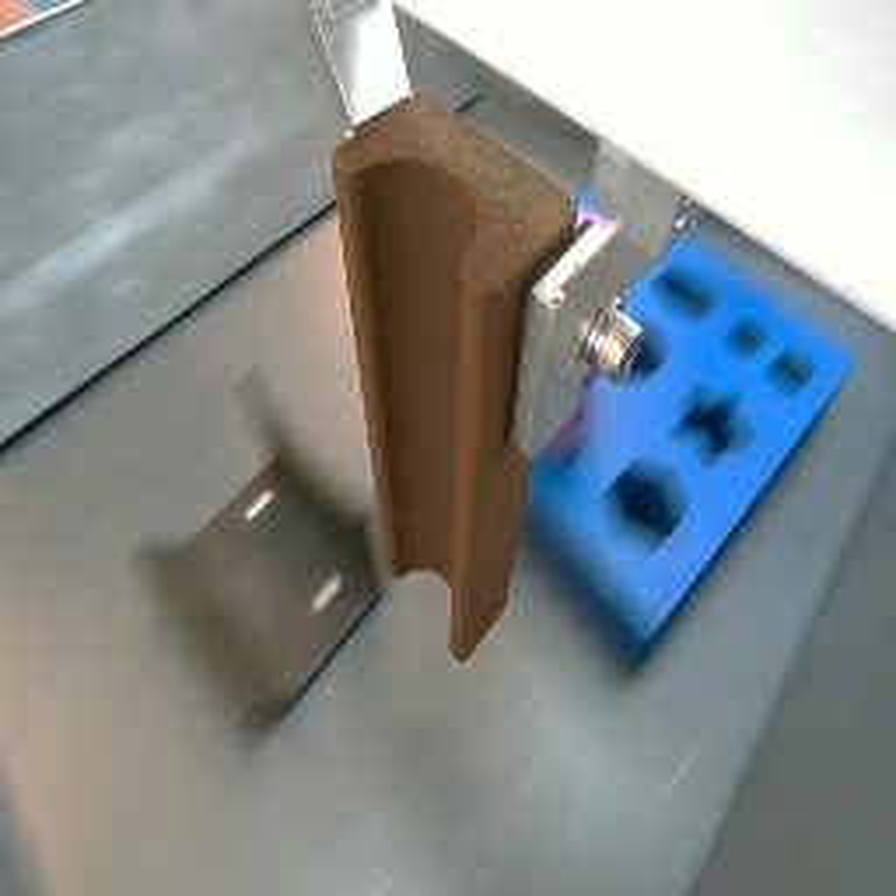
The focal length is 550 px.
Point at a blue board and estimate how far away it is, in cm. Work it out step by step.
Position in the image: (726, 379)
Endpoints: (566, 567), (768, 294)
Span in pixels = √((768 - 566)² + (567 - 294)²) = 340 px
Actual span ≈ 23.0 cm
Distance = focal length × actual span / span in pixels = 550 × 23.0 / 340 = 37.2 cm
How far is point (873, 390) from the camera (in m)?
0.421
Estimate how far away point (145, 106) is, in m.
0.482
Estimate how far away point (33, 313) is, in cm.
43.7
